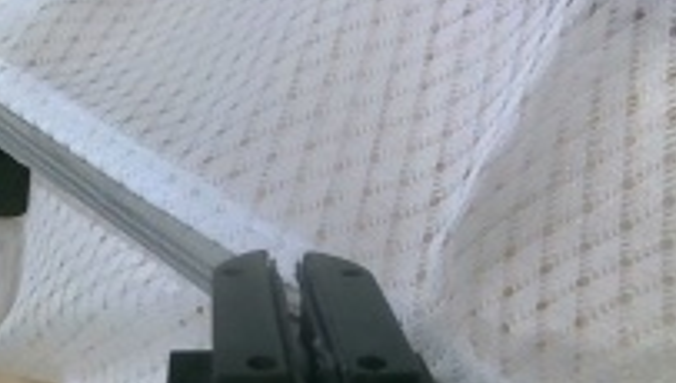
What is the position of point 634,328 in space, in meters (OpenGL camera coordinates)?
(0.051, -0.024, -0.133)

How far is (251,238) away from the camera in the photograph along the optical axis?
4.76 inches

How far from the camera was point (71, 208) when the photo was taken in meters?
0.159

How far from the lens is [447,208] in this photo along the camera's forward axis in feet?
0.507

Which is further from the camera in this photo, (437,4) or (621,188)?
(437,4)

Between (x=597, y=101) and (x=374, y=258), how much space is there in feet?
0.178

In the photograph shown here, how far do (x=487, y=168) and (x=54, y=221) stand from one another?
9.8cm

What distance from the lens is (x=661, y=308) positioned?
0.139 meters

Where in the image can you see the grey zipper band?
(101, 198)

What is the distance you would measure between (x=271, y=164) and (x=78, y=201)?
0.043 m

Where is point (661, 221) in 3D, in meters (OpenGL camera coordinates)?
(0.059, -0.006, -0.144)

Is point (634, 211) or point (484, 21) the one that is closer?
point (634, 211)

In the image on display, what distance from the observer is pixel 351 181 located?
6.30 inches

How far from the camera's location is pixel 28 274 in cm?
17.3

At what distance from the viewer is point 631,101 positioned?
0.502ft

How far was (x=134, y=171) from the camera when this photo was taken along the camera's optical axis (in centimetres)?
13.1

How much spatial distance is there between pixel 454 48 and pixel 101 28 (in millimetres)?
85

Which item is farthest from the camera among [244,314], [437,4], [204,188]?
[437,4]
